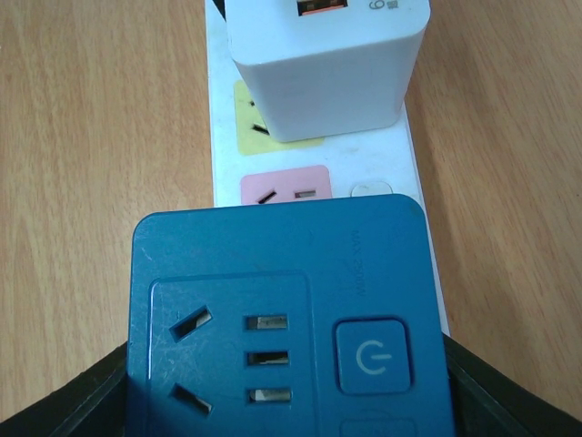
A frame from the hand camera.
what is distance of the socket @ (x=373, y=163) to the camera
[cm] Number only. 13.2
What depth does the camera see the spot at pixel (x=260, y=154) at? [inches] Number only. 5.5
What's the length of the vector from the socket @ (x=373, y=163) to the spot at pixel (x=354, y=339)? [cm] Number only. 8.2
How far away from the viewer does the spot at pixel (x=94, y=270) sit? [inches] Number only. 6.7
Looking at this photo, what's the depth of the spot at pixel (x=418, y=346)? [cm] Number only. 6.3
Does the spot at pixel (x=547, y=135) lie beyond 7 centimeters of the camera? yes
